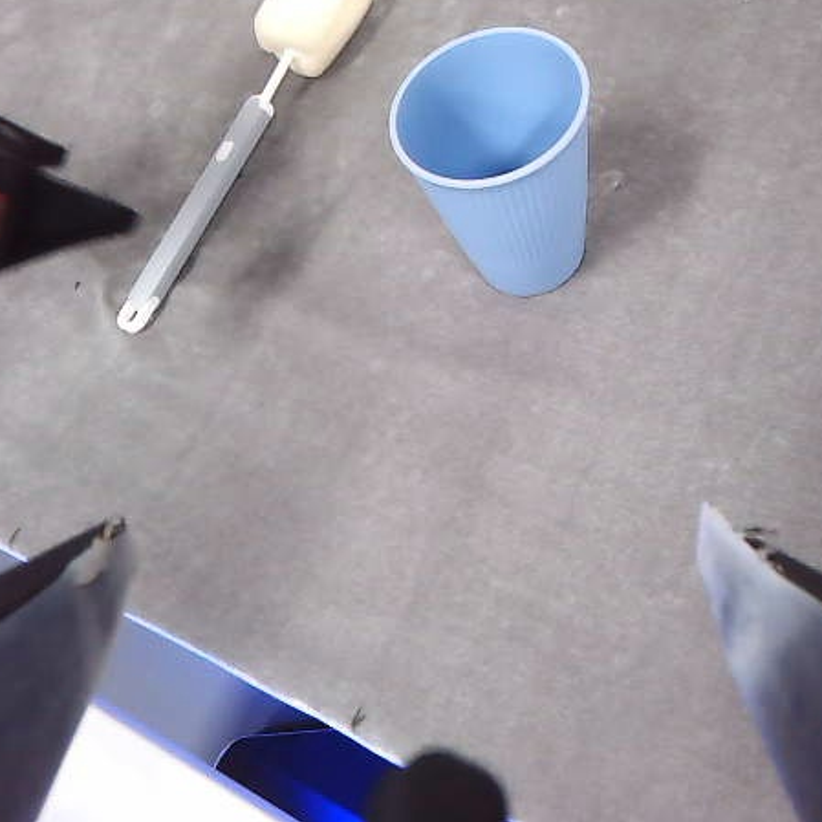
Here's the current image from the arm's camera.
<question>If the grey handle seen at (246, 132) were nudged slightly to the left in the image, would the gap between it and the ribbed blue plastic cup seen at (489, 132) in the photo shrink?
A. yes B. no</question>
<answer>B. no</answer>
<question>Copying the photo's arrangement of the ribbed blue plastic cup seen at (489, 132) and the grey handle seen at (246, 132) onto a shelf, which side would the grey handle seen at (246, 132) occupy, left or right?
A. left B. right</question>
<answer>A. left</answer>
